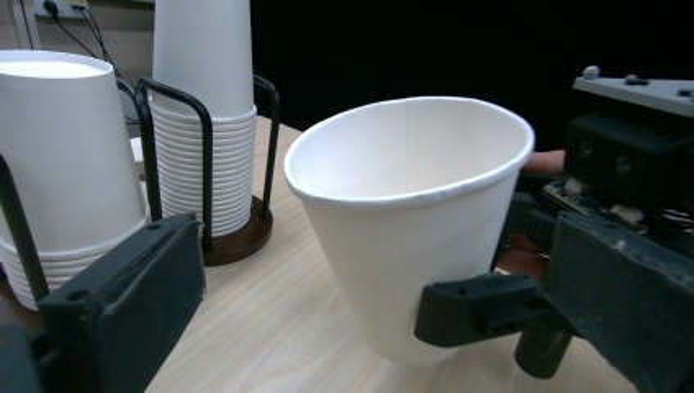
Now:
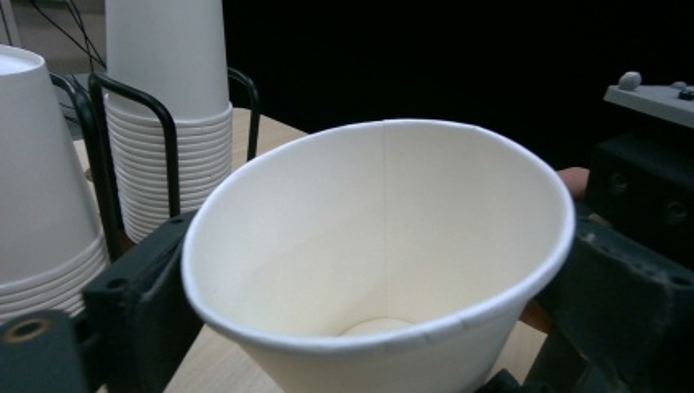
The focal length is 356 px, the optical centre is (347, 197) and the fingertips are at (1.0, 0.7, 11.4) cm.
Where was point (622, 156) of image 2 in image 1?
[587, 127]
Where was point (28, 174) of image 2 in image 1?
[98, 160]
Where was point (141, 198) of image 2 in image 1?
[177, 188]
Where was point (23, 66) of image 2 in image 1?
[95, 71]
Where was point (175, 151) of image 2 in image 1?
[211, 145]
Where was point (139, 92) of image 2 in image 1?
[181, 93]
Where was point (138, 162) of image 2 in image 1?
[177, 156]
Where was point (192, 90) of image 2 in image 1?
[224, 91]
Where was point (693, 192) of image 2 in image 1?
[634, 147]
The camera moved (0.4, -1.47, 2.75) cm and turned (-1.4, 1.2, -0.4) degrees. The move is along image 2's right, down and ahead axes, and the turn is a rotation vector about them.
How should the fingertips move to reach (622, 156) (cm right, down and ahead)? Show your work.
Same point in image 1: (587, 127)
Lens distortion: small
With the camera's turn undone = (587, 127) rotated by (1.4, -1.2, 0.4) degrees = (578, 121)
Shift in x = 578 - 622 = -44 px
Pixels from centre = 578 - 347 = 231 px
Depth = (focal length * move right - pixels from centre * move ahead) / shift = (356 * 0.4 - 231 * 2.75) / (-44) = (142.4 - 635.25) / (-44) = -492.85 / (-44) = 11.2 cm
Right of the camera = (x - centre x) * depth / focal length = (622 - 347) * 11.2 / 356 = 8.7 cm
Down from the camera = (y - centre y) * depth / focal length = (156 - 197) * 11.2 / 356 = -1.3 cm
From the fingertips = (right, down, depth) - fingertips = (8.7, -1.3, 11.2) - (1.0, 0.7, 11.4) = (7.7, -2.0, -0.2) cm
Between the fingers? no
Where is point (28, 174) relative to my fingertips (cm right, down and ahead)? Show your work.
Same point in image 1: (98, 160)
Lens distortion: small
With the camera's turn undone = (98, 160) rotated by (1.4, -1.2, 0.4) degrees = (86, 149)
Shift in x = 86 - 28 = 58 px
Pixels from centre = 86 - 347 = -261 px
Depth = (focal length * move right - pixels from centre * move ahead) / shift = (356 * 0.4 - (-261) * 2.75) / 58 = (142.4 - (-717.75)) / 58 = 860.15 / 58 = 14.8 cm
Right of the camera = (x - centre x) * depth / focal length = (28 - 347) * 14.8 / 356 = -13.3 cm
Down from the camera = (y - centre y) * depth / focal length = (174 - 197) * 14.8 / 356 = -1.0 cm
From the fingertips = (right, down, depth) - fingertips = (-13.3, -1.0, 14.8) - (1.0, 0.7, 11.4) = (-14.3, -1.7, 3.4) cm
Between the fingers? no
